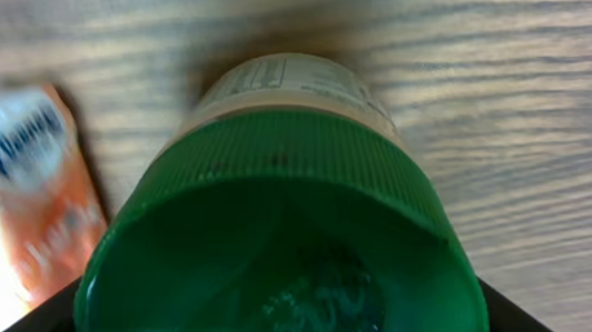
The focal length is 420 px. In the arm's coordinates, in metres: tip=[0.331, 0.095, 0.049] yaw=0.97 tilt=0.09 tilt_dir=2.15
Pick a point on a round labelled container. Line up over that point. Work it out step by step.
Round labelled container: pixel (286, 145)
Spot straight below the gripper: (280, 166)
Gap right in the picture ≈ -0.001 m
Gap up in the picture ≈ 0.040 m
Picture right, in the arm's axes = (cos(yaw), sin(yaw)) = (cos(0.97), sin(0.97)) = (0.565, 0.825)
Picture up, in the arm's axes = (-sin(yaw), cos(yaw)) = (-0.825, 0.565)
Move = gap right × picture right + gap up × picture up = -0.001 × (0.565, 0.825) + 0.040 × (-0.825, 0.565) = (-0.034, 0.022) m
Target = tip + move = (0.331, 0.095) + (-0.034, 0.022) = (0.297, 0.117) m
Distance to move = √((-0.034)² + 0.022²) = 0.040 m
Lined up before moving (within 0.02 m)? 0.040 ≥ 0.02, so no
